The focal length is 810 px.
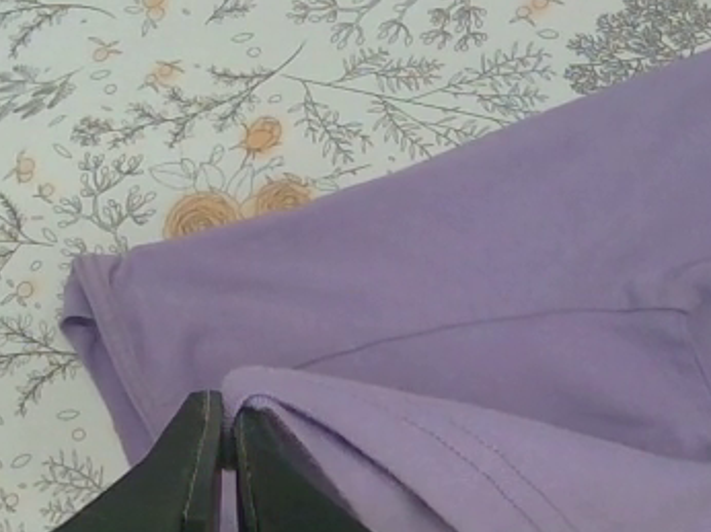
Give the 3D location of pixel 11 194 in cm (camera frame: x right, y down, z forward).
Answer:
(-18.2, -3.9, 40.8)

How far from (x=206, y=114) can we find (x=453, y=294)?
15.6 cm

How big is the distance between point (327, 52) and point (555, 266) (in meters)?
0.15

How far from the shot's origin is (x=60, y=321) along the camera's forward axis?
365mm

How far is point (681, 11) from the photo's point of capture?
0.40 m

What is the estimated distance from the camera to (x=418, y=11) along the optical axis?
41.7 cm

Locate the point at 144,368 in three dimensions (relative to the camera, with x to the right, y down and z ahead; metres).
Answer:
(-0.095, 0.046, 0.353)

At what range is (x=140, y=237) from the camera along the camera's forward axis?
393mm

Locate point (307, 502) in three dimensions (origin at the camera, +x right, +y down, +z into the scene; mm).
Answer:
(-6, 27, 92)

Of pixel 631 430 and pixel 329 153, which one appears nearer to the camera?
pixel 631 430

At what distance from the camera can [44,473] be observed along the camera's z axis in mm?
361

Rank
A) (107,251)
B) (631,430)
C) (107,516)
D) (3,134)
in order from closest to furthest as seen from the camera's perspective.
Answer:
1. (107,516)
2. (631,430)
3. (107,251)
4. (3,134)

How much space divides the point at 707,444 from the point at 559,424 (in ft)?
0.18

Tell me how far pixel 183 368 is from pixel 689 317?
0.706 ft

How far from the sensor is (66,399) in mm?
371

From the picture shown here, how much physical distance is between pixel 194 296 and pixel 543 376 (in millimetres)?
157

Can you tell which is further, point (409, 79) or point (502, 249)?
point (409, 79)

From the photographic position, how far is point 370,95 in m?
0.41

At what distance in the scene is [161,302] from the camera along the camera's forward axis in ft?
1.21

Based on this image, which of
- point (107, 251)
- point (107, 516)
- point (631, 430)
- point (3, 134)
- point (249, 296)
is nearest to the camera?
point (107, 516)

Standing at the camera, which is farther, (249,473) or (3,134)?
(3,134)

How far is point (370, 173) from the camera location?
0.39 meters

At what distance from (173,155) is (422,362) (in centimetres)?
16.3
